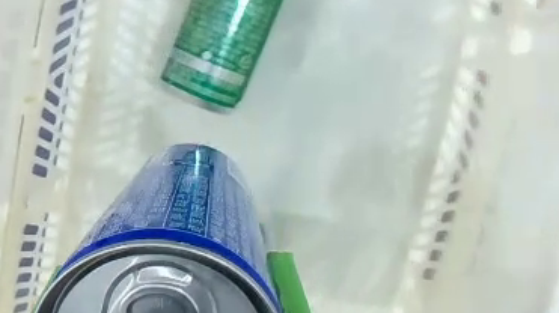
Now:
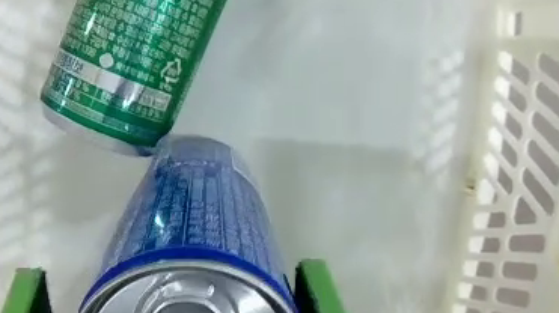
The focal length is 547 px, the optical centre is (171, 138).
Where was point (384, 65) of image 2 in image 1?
[379, 68]
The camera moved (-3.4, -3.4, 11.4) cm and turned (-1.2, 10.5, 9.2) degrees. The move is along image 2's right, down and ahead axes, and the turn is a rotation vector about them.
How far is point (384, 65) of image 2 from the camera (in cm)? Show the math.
Same point in image 1: (379, 68)
Lens distortion: too large to triangulate
Estimated depth ≈ 22.5 cm
